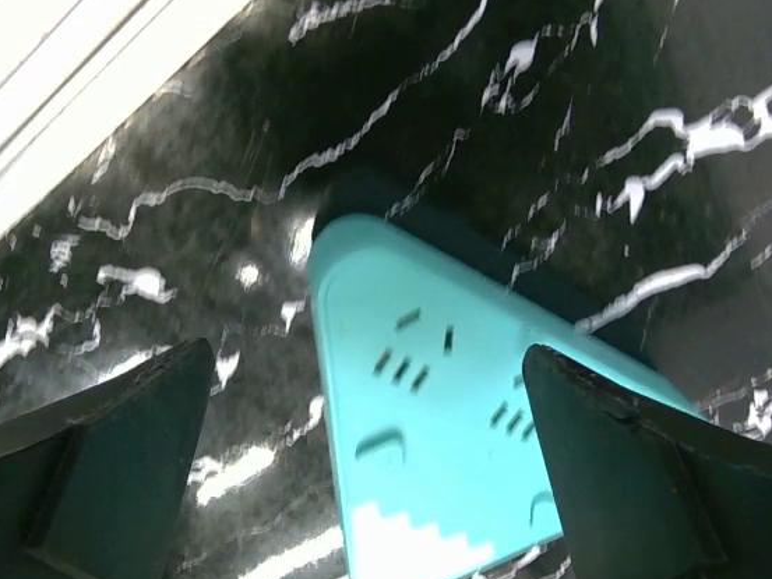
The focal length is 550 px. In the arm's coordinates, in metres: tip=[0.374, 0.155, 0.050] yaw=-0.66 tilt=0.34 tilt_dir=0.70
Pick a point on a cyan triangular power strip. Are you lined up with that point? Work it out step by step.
Cyan triangular power strip: pixel (444, 490)
Where the gripper would land: (368, 357)
Error right in the image: about 0.024 m
Error up in the image: about -0.050 m
Image right, in the arm's axes = (cos(yaw), sin(yaw)) = (cos(-0.66), sin(-0.66)) = (0.790, -0.613)
Image up, in the arm's axes = (-sin(yaw), cos(yaw)) = (0.613, 0.790)
Move = error right * image right + error up * image up = 0.024 * (0.790, -0.613) + (-0.050) * (0.613, 0.790) = (-0.012, -0.054) m
Target = tip + move = (0.374, 0.155) + (-0.012, -0.054) = (0.362, 0.101) m
Length of the move = sqrt((-0.012)^2 + (-0.054)^2) = 0.055 m
Lined up (within 0.02 m)? 0.055 >= 0.02, so no
